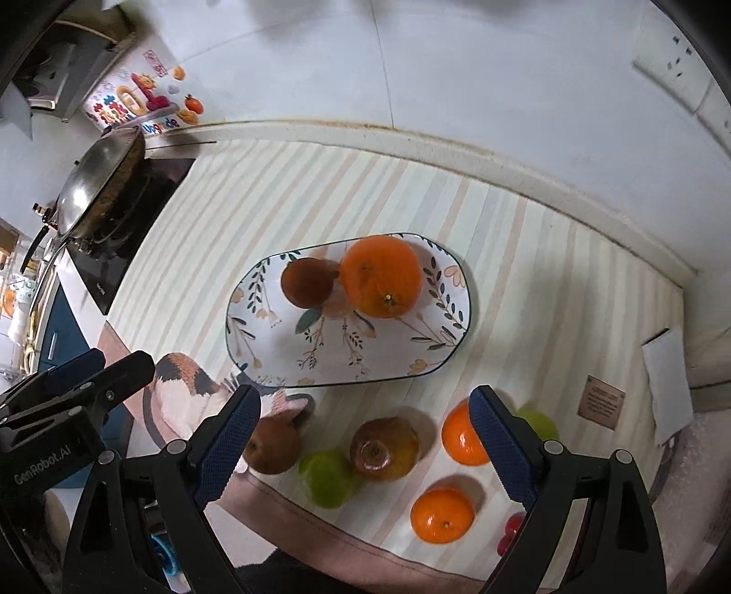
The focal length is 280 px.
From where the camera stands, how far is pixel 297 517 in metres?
0.255

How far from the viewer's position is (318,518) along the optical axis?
9.96 inches

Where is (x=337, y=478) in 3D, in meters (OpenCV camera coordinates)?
(-0.024, 0.155, 0.228)

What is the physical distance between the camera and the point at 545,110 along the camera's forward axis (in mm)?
201

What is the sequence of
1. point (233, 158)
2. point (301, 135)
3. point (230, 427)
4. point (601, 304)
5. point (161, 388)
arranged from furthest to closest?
point (233, 158) → point (301, 135) → point (161, 388) → point (601, 304) → point (230, 427)

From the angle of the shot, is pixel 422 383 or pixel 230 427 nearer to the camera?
pixel 230 427

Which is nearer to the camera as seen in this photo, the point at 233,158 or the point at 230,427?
the point at 230,427

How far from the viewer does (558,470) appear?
0.184ft

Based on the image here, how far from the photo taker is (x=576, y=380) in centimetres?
24.8

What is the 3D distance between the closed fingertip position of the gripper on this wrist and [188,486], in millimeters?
90

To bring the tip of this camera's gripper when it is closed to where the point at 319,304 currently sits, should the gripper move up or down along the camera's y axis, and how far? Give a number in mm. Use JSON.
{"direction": "up", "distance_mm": 43}

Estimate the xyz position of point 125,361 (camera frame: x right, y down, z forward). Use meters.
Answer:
(-0.121, 0.026, 0.104)

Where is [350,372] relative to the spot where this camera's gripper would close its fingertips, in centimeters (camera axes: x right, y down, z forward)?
(-1.4, 2.5, 15.1)

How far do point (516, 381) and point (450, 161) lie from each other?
0.974ft

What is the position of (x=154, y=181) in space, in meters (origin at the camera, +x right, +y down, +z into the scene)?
(-0.482, -0.298, 0.468)

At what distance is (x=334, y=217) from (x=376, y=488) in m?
0.334

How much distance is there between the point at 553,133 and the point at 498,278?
195mm

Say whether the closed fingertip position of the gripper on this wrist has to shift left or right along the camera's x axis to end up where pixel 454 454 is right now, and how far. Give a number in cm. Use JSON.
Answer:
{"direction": "right", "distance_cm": 8.2}

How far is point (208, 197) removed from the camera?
1.428 ft

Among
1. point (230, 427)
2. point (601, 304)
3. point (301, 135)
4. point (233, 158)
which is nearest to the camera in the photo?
point (230, 427)

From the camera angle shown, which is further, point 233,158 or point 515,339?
point 233,158

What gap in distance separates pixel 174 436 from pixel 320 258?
32.7 cm

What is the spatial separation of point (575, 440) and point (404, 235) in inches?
12.26

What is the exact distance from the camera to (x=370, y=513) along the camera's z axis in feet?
0.811

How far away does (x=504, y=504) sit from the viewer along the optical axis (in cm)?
22.4

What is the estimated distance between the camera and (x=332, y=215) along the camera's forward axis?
0.366m

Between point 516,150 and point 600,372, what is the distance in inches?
11.51
